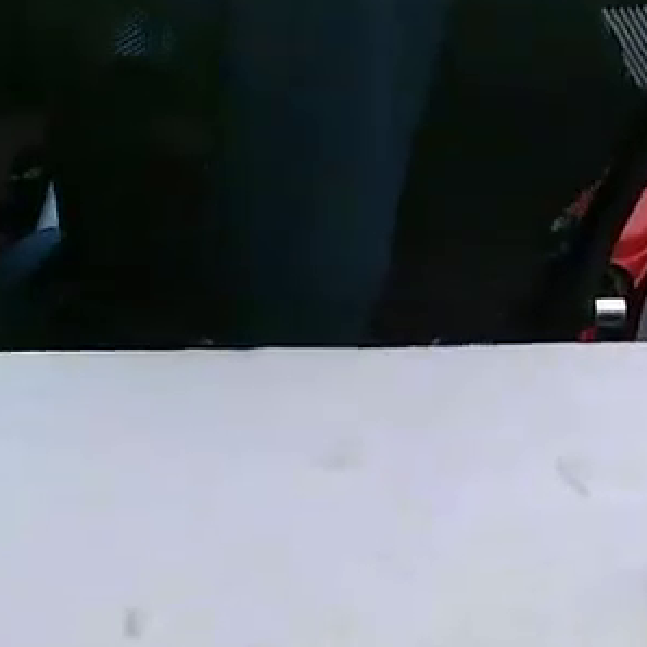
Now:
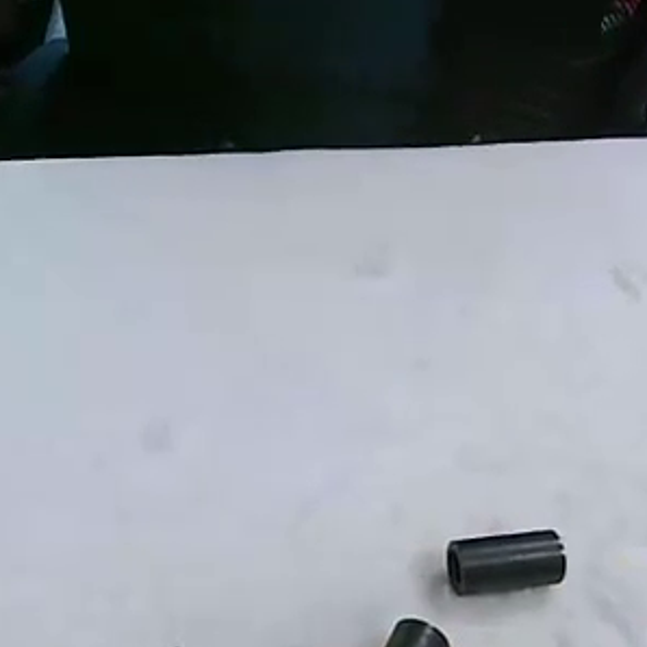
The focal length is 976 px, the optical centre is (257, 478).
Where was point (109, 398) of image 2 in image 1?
[93, 582]
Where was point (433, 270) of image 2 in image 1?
[397, 464]
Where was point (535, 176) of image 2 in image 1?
[489, 379]
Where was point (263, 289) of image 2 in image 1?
[240, 480]
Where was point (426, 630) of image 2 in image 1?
out of view
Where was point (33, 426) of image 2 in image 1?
[20, 609]
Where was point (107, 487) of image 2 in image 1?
out of view
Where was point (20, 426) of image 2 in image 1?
[8, 609]
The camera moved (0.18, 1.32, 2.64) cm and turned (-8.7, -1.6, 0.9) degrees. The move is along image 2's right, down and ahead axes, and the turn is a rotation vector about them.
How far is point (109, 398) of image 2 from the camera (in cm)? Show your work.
Same point in image 1: (93, 582)
Lens distortion: small
With the camera's turn undone = (93, 582) rotated by (8.7, 1.6, -0.9) degrees = (122, 436)
Shift in y = 436 - 398 = 38 px
Pixels from centre = 436 - 478 = -42 px
Depth = (focal length × move down - pixels from centre × move ahead) / shift = (976 × 1.32 - (-42) × 2.64) / 38 = (1288.32 - (-110.88)) / 38 = 1399.2 / 38 = 36.8 cm
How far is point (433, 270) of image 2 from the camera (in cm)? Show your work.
Same point in image 1: (397, 464)
Lens distortion: small
With the camera's turn undone = (397, 464) rotated by (8.7, 1.6, -0.9) degrees = (426, 311)
Shift in y = 311 - 270 = 41 px
Pixels from centre = 311 - 478 = -167 px
Depth = (focal length × move down - pixels from centre × move ahead) / shift = (976 × 1.32 - (-167) × 2.64) / 41 = (1288.32 - (-440.88)) / 41 = 1729.2 / 41 = 42.2 cm
